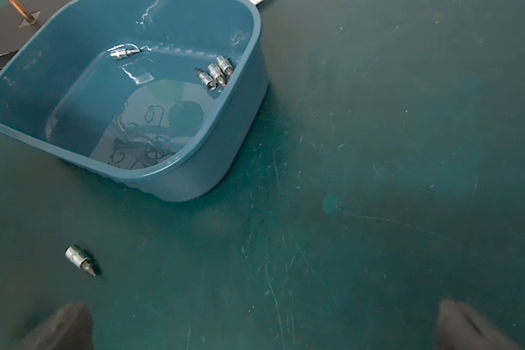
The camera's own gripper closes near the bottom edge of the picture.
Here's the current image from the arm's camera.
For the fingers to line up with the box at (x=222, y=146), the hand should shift 2.4 cm left.
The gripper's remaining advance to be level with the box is 16.7 cm.
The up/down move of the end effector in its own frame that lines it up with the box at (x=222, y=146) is 4.4 cm down.
